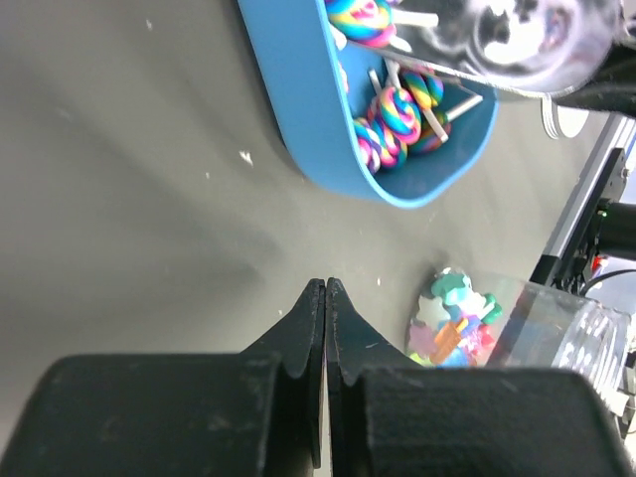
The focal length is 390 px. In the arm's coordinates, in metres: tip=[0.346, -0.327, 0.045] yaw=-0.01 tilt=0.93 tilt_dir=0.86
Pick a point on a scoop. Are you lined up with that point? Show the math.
Scoop: pixel (533, 49)
Going straight down, the gripper lands at: (283, 273)
Offset right in the picture ≈ 0.069 m
Offset up in the picture ≈ 0.089 m
Picture right, in the arm's axes = (cos(yaw), sin(yaw)) = (cos(-0.01), sin(-0.01)) = (1.000, -0.010)
Picture up, in the arm's axes = (-sin(yaw), cos(yaw)) = (0.010, 1.000)
Move = offset right * picture right + offset up * picture up = 0.069 * (1.000, -0.010) + 0.089 * (0.010, 1.000) = (0.070, 0.088) m
Goal = tip + move = (0.346, -0.327) + (0.070, 0.088) = (0.416, -0.239) m
Distance to move = sqrt(0.070^2 + 0.088^2) = 0.112 m
Lined up (within 0.02 m)? 0.112 >= 0.02, so no
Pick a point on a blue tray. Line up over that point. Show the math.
Blue tray: pixel (290, 35)
Going straight down, the gripper lands at: (283, 273)
Offset right in the picture ≈ -0.020 m
Offset up in the picture ≈ 0.085 m
Picture right, in the arm's axes = (cos(yaw), sin(yaw)) = (cos(-0.01), sin(-0.01)) = (1.000, -0.010)
Picture up, in the arm's axes = (-sin(yaw), cos(yaw)) = (0.010, 1.000)
Move = offset right * picture right + offset up * picture up = -0.020 * (1.000, -0.010) + 0.085 * (0.010, 1.000) = (-0.019, 0.085) m
Goal = tip + move = (0.346, -0.327) + (-0.019, 0.085) = (0.327, -0.242) m
Distance to move = sqrt((-0.019)^2 + 0.085^2) = 0.087 m
Lined up before the move (within 0.02 m)? 0.087 >= 0.02, so no
